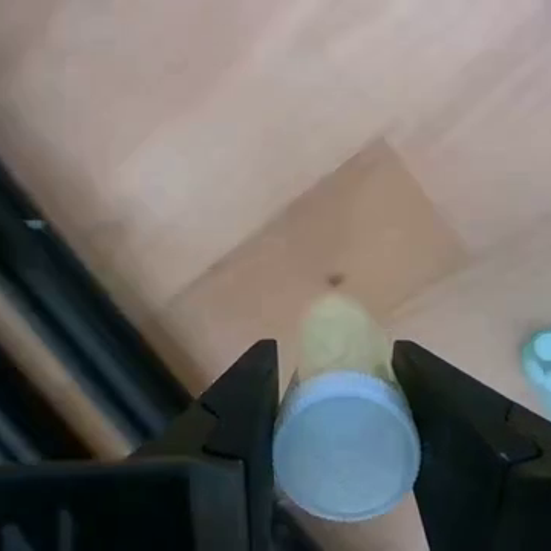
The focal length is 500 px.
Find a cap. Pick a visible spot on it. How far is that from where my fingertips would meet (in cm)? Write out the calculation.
Where the fingertips would meet: pixel (336, 366), depth ≈ 11.0 cm
Cap: pixel (345, 441), depth ≈ 8.2 cm
Ahead = object depth - fingertip depth = 8.2 - 11.0 = -2.8 cm
Right of the fingertips ≈ -0.1 cm
Down from the fingertips ≈ 0.8 cm
Total distance = sqrt(ahead^2 + right^2 + down^2) = sqrt((-2.8)^2 + (-0.1)^2 + 0.8^2) = 2.9 cm
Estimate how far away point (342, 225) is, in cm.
15.9
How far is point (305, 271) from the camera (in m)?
0.166
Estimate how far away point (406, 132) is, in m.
0.148
